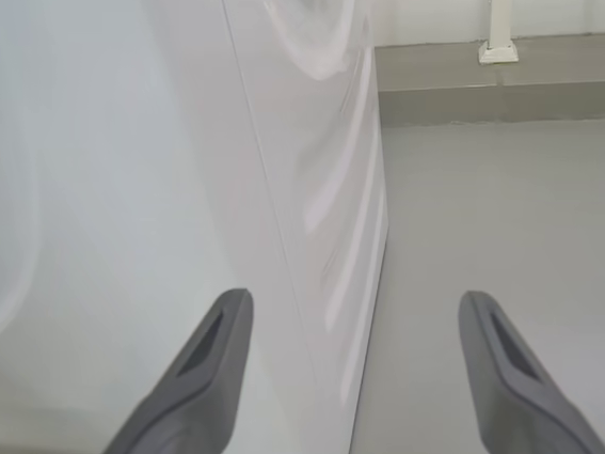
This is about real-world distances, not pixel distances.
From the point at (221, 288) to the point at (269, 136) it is 8.7 cm.
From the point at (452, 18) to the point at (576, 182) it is 49.0 cm.
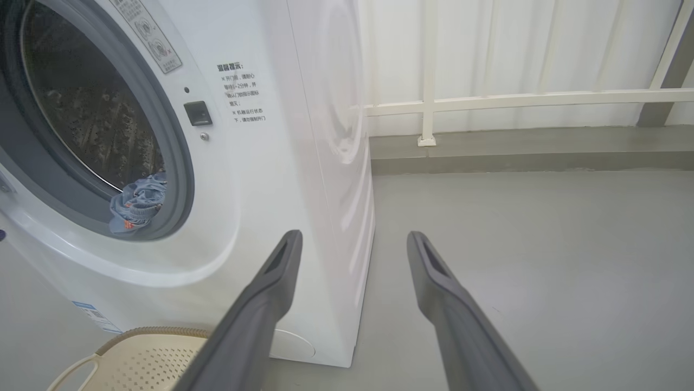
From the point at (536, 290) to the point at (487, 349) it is 65.9 cm.
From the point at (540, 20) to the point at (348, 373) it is 123.0 cm.
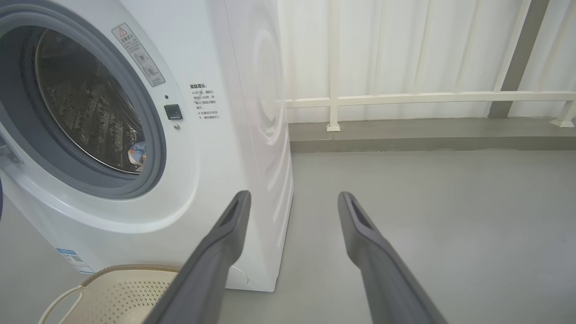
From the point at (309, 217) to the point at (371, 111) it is 83.3 cm.
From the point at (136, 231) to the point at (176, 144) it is 25.5 cm.
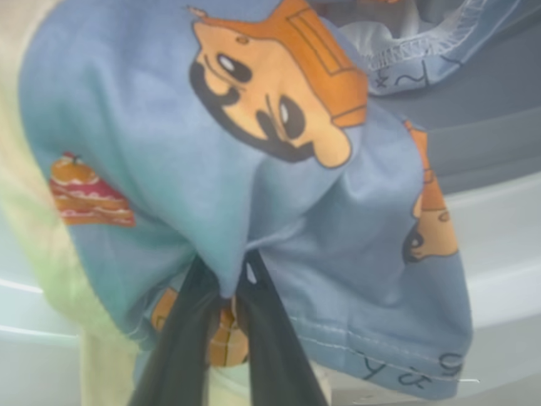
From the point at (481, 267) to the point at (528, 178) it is 5.8 cm.
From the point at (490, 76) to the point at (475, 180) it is 5.1 cm.
